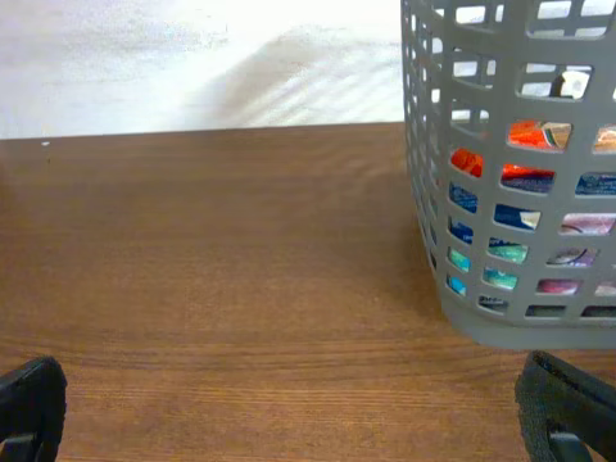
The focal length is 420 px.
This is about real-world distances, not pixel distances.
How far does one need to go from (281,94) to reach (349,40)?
117 mm

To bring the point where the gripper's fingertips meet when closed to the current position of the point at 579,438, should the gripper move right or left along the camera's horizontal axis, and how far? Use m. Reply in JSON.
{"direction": "right", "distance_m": 0.050}

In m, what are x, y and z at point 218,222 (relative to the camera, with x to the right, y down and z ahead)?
(-0.091, -0.008, 0.427)

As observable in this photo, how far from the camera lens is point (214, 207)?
0.450 m

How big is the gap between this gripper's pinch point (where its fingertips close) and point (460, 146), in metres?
0.149

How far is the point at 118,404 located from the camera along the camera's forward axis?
0.880 feet

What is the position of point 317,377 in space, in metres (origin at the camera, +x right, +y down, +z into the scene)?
(0.006, 0.097, 0.274)

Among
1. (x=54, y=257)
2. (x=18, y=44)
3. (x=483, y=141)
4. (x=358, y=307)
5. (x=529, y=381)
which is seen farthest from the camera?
(x=18, y=44)

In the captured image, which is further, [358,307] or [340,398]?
[358,307]

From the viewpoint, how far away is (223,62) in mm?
569

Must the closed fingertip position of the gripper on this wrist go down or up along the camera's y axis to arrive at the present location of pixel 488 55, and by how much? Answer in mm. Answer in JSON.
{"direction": "up", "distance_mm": 103}

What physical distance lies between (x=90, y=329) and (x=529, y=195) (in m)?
0.315

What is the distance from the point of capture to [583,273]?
0.216 meters

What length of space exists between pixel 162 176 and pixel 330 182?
211 mm

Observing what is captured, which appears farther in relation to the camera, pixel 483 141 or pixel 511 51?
pixel 483 141

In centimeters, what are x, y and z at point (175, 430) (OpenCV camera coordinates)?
(-8.1, 12.1, 25.2)

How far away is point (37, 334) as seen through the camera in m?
0.322

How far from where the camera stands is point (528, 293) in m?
0.233

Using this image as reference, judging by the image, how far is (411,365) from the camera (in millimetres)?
277

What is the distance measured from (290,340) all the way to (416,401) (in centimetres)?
9.4

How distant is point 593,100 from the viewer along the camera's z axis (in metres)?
0.155

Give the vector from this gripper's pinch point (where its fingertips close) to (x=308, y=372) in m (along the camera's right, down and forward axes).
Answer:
(0.001, 0.061, 0.183)

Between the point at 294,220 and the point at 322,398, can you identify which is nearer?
the point at 322,398

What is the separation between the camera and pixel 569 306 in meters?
0.237

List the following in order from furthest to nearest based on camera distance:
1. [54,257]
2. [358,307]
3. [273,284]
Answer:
[54,257] > [273,284] > [358,307]

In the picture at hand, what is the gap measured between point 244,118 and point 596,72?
0.518m

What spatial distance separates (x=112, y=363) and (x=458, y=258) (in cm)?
24.7
